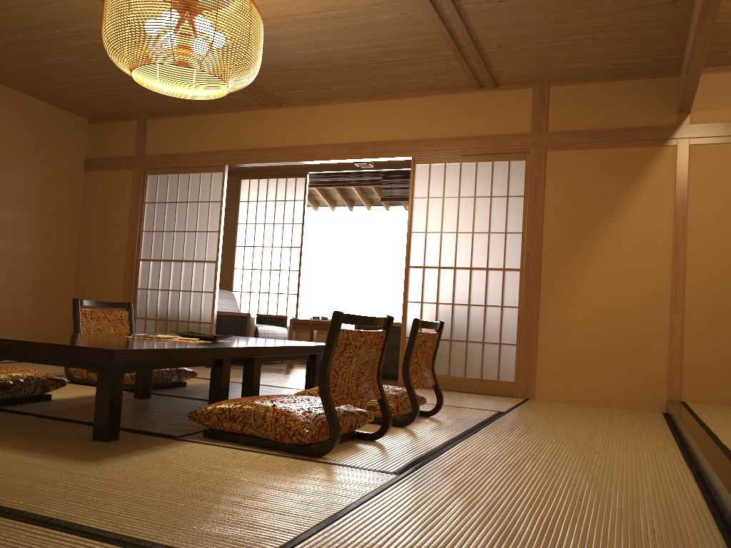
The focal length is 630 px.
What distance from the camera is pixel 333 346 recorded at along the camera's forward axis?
92.0 inches

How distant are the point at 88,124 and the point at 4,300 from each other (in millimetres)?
2100

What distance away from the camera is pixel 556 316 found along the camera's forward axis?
4.84 metres

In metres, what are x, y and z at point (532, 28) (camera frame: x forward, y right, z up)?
(4.16, 1.10, 1.69)

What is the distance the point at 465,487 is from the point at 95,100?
223 inches

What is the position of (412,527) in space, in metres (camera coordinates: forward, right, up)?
(1.60, 0.12, -0.61)

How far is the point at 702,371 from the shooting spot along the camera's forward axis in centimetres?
444

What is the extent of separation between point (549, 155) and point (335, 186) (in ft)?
10.5

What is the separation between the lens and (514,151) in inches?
199

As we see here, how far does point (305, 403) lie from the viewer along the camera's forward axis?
8.56 feet

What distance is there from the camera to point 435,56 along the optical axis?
184 inches

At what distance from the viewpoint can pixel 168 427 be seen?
8.96 ft

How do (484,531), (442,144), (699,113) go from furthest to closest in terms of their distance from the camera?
(442,144)
(699,113)
(484,531)

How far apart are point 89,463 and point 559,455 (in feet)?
6.00

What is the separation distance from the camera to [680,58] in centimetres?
446

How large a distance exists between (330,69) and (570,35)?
185cm

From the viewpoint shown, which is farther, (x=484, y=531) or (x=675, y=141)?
(x=675, y=141)

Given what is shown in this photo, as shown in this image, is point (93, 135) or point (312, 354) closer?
point (312, 354)

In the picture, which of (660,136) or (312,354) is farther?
(660,136)

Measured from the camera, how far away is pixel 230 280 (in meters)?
8.01

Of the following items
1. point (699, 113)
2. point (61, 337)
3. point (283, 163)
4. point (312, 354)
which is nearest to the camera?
point (61, 337)

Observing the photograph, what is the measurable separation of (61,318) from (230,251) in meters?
2.19

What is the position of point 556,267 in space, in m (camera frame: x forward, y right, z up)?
(4.87, 1.47, 0.14)
